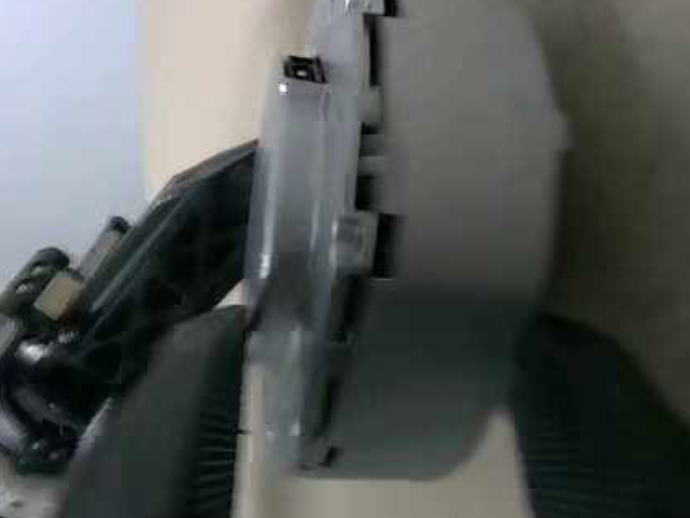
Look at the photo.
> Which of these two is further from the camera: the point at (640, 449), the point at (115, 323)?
the point at (115, 323)
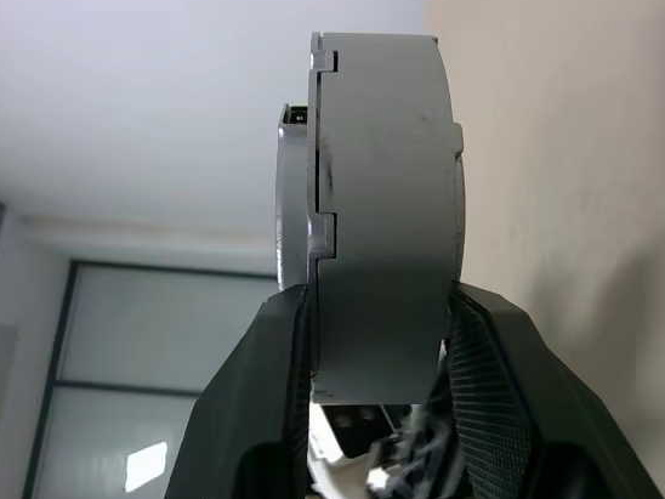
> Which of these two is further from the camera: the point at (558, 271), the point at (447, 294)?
the point at (558, 271)
